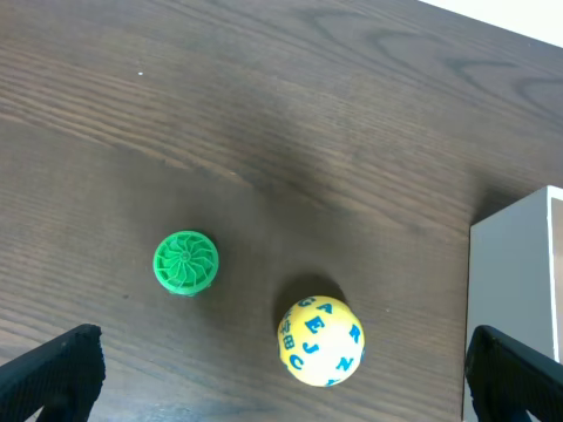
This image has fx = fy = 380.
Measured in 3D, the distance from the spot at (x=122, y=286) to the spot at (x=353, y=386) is 210 mm.
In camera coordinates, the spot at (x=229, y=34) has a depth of 442 mm.
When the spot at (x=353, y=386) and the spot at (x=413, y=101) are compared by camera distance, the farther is the spot at (x=413, y=101).
